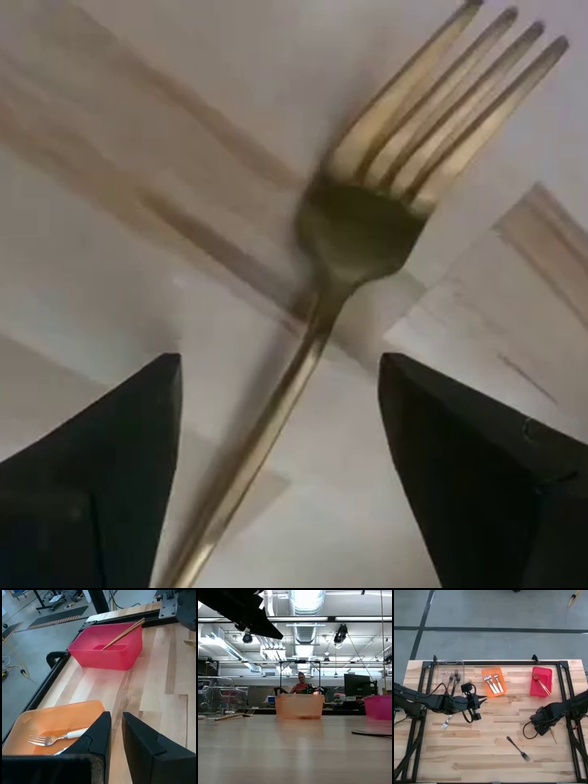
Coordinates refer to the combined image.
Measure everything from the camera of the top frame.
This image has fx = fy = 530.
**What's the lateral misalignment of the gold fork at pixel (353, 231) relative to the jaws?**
10 mm to the right or so.

